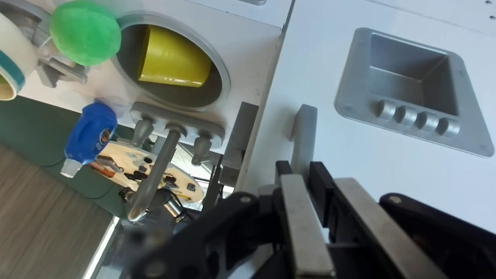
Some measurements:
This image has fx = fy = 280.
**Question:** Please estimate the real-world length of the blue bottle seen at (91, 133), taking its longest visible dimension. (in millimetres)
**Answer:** Somewhere around 133 mm.

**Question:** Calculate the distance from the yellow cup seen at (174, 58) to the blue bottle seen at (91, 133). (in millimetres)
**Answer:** I get 220 mm.

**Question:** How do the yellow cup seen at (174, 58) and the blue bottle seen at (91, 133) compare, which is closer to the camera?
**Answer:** Closer: the yellow cup

